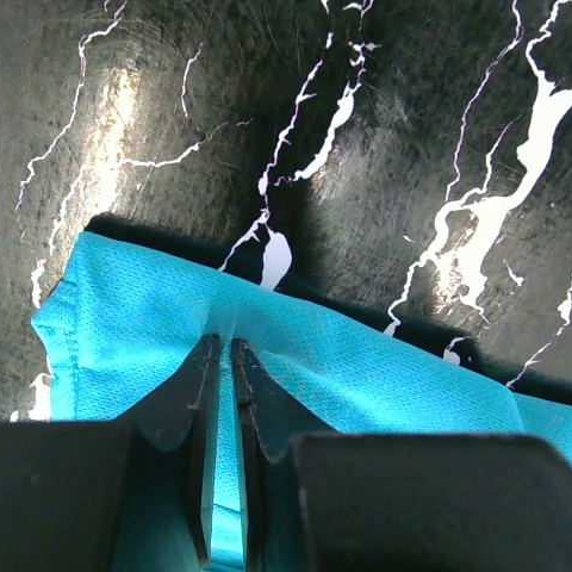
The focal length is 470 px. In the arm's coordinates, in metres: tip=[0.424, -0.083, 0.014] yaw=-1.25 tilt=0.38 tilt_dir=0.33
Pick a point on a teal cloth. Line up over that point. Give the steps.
Teal cloth: pixel (131, 306)
Spot straight below the gripper: (226, 350)
Offset right in the picture ≈ -0.028 m
Offset up in the picture ≈ 0.019 m
Picture right, in the arm's axes = (cos(yaw), sin(yaw)) = (cos(-1.25), sin(-1.25)) = (0.315, -0.949)
Picture up, in the arm's axes = (-sin(yaw), cos(yaw)) = (0.949, 0.315)
Move = offset right * picture right + offset up * picture up = -0.028 * (0.315, -0.949) + 0.019 * (0.949, 0.315) = (0.009, 0.033) m
New position = tip + move = (0.424, -0.083) + (0.009, 0.033) = (0.433, -0.050) m
Distance to move = sqrt(0.009^2 + 0.033^2) = 0.034 m
Lined up before the move (within 0.02 m)? 0.034 >= 0.02, so no
